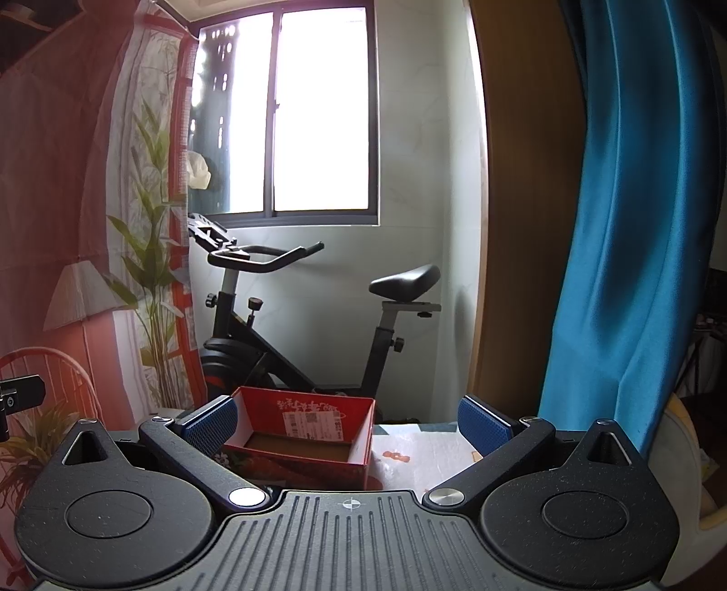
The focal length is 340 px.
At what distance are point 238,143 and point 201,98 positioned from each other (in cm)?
40.4

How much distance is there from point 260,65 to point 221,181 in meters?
0.67

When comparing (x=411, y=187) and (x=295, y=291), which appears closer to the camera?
(x=411, y=187)

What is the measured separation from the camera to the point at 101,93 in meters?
0.48

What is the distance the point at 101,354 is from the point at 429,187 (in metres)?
1.29

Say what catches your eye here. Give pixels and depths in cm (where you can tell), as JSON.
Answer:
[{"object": "blue curtain", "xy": [637, 228]}, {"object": "box", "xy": [303, 443], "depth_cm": 72.3}]

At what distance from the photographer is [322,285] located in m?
1.43

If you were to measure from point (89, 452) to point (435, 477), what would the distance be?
659 millimetres

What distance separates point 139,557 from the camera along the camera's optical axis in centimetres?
3.8

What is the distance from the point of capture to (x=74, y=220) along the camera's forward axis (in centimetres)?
50.6

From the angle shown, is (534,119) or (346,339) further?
(346,339)

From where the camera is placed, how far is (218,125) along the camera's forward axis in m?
1.46

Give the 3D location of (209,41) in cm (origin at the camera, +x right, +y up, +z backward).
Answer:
(-80.2, 158.5, -134.1)

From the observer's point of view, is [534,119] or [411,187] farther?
[411,187]

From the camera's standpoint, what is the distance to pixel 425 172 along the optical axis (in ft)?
4.23

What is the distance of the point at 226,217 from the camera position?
1523 millimetres

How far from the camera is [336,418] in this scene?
0.71 metres

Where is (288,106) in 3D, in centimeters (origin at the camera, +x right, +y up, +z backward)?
(-29.0, 101.3, -139.1)
